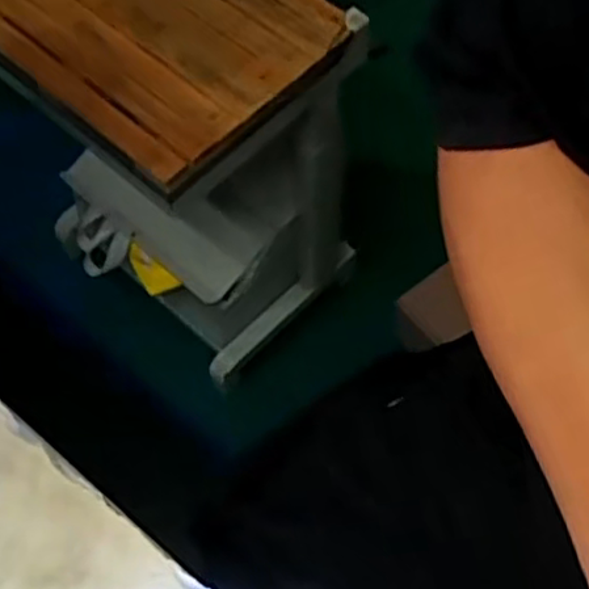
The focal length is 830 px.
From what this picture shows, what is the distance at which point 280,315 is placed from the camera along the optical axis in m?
1.194

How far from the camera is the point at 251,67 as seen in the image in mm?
841

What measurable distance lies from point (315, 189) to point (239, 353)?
26.1 centimetres

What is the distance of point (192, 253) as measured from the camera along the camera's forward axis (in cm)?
106.4

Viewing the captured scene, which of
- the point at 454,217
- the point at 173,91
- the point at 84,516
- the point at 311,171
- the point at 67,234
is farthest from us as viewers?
the point at 67,234

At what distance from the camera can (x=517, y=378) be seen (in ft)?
0.987

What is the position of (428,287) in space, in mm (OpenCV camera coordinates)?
(183, -8, 1138)

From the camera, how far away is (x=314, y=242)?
1145 mm

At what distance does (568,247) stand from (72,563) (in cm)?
25.2

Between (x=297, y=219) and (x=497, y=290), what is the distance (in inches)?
30.49

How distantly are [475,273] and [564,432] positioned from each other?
0.073 meters

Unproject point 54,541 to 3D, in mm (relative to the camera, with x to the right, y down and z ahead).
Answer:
(-109, 113, 375)

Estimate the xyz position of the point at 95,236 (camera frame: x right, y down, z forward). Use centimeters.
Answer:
(-27.7, -7.9, 116.1)

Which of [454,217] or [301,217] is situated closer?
[454,217]

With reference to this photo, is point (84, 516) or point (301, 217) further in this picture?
point (301, 217)

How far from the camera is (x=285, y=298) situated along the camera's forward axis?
3.876 ft

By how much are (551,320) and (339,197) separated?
0.835 meters

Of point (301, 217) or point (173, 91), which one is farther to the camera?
point (301, 217)

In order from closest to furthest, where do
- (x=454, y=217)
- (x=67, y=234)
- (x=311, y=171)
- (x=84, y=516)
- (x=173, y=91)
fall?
(x=454, y=217) → (x=84, y=516) → (x=173, y=91) → (x=311, y=171) → (x=67, y=234)

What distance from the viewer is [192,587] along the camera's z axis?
0.363m

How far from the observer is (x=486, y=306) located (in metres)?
0.318

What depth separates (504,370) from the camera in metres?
0.308

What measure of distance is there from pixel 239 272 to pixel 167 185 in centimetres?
28.3
